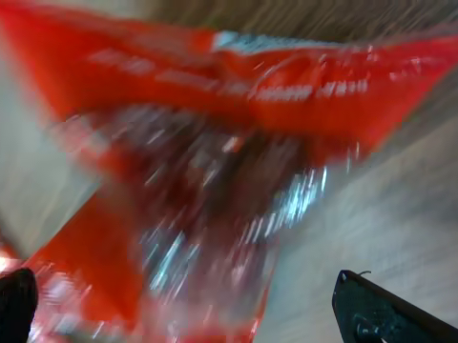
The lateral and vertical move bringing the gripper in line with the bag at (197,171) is 0.5 cm to the right and 2.1 cm up.
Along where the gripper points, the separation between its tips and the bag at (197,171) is 3.6 cm.
